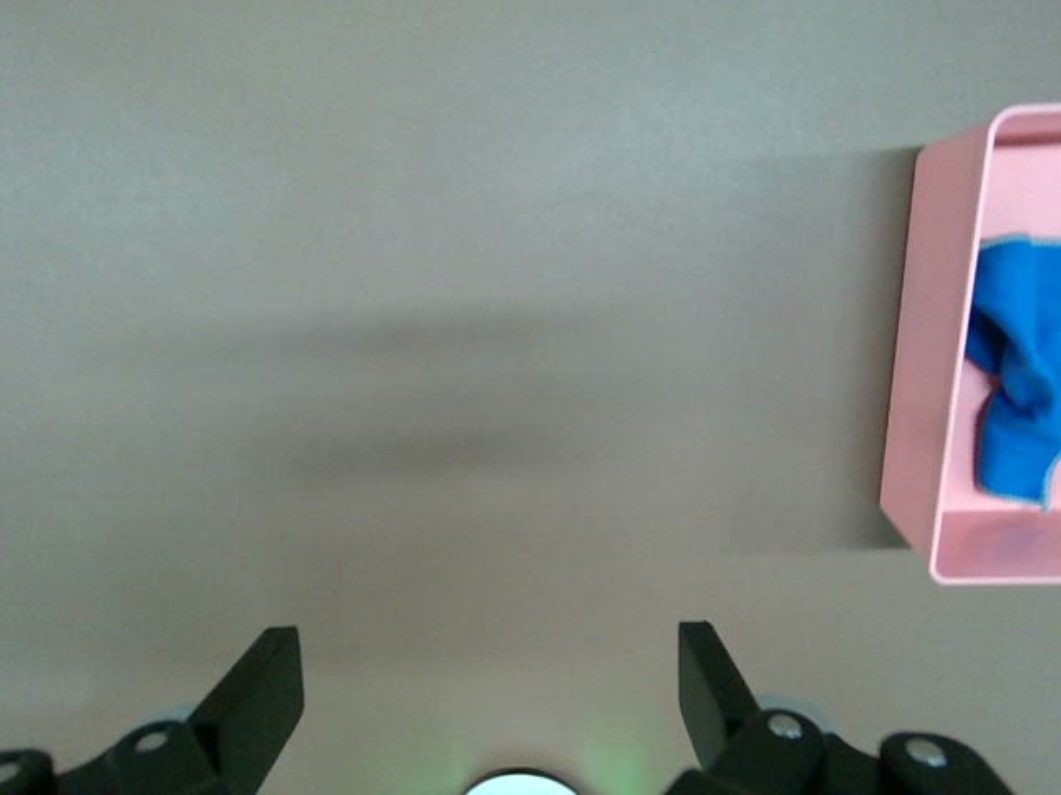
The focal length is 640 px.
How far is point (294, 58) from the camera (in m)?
0.48
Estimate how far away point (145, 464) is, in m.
0.58
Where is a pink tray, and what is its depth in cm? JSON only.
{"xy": [978, 529], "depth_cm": 52.3}
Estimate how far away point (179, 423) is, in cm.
56.8
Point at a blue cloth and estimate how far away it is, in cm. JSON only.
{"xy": [1015, 322], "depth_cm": 46.1}
